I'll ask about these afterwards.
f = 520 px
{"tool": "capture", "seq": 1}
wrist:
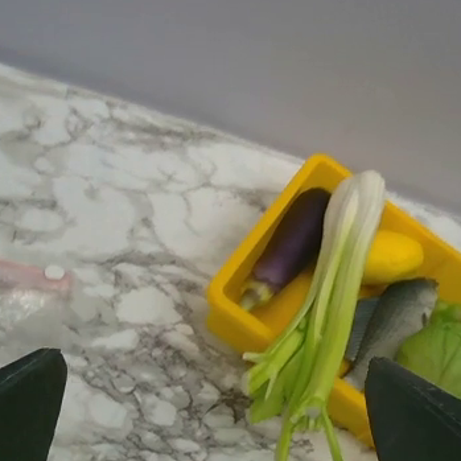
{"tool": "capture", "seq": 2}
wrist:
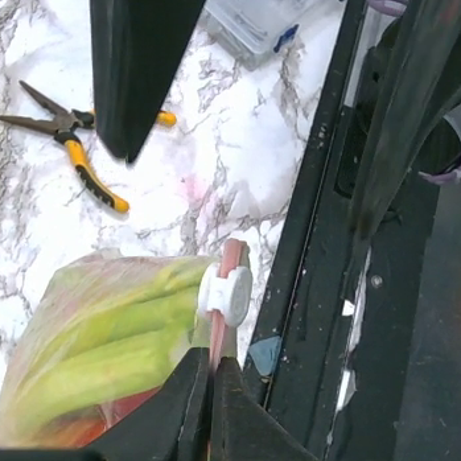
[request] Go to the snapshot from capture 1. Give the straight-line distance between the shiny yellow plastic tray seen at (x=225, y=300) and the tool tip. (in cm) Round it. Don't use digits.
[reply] Twenty-seven centimetres
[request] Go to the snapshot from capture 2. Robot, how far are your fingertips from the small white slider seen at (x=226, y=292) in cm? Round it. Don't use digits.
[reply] Two centimetres
